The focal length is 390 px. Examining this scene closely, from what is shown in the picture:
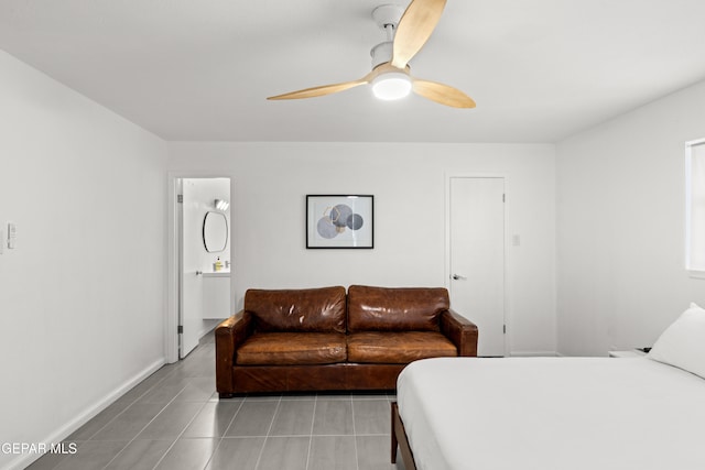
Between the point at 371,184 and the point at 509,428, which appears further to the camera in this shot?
the point at 371,184

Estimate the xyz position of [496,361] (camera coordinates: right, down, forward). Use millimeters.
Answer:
(859, 757, 2350)

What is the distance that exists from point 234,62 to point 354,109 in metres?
1.17

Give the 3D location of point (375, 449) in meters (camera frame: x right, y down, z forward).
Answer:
(0.15, 1.39, 2.54)

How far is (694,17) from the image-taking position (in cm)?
189

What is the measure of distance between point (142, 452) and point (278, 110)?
8.76 ft

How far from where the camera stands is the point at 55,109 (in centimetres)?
266

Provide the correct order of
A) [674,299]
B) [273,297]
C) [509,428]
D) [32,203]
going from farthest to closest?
[273,297] → [674,299] → [32,203] → [509,428]

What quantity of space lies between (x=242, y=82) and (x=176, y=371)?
3.02 metres

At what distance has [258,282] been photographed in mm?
4391

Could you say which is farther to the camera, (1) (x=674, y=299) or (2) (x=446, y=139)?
(2) (x=446, y=139)

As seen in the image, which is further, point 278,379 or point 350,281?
point 350,281

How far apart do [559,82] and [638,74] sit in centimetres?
47

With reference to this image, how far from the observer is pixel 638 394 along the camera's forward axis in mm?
1823

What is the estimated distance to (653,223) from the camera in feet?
10.1

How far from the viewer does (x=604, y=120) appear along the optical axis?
360 cm

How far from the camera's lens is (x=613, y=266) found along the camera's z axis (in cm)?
355

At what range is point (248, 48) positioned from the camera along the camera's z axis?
87.0 inches

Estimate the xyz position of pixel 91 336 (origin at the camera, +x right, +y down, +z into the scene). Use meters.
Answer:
(-1.99, 0.77, 3.00)

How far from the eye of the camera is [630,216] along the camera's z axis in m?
3.32

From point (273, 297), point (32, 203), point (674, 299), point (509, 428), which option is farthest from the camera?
point (273, 297)

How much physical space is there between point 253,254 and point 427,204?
80.5 inches

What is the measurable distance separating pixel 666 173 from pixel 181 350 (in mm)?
4890
